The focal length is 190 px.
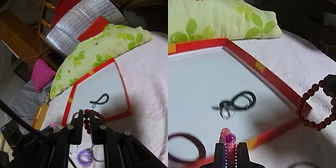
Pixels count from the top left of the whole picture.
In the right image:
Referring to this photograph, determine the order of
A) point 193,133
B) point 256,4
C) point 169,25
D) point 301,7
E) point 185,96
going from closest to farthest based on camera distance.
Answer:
point 193,133
point 185,96
point 169,25
point 301,7
point 256,4

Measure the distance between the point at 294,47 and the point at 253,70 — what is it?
27.9 centimetres

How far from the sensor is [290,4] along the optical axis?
109.5cm

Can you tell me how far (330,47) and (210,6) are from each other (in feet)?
2.237

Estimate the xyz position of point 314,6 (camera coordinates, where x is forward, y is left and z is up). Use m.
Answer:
(0.968, -0.352, 0.430)

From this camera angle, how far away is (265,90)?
35.4 cm

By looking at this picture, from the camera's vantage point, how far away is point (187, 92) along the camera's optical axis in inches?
11.74

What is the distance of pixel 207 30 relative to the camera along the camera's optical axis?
454 millimetres

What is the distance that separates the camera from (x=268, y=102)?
0.327 m

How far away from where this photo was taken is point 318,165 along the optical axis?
0.245m

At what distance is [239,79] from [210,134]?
0.475 ft

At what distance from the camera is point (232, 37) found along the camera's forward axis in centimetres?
51.3

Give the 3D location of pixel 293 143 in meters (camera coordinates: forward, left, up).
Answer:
(0.268, -0.063, -0.086)

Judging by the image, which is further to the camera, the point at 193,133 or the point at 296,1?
the point at 296,1

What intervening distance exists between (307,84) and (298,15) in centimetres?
75.8

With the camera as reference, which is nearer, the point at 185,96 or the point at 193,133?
the point at 193,133

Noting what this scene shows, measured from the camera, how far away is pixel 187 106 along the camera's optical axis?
0.896 feet
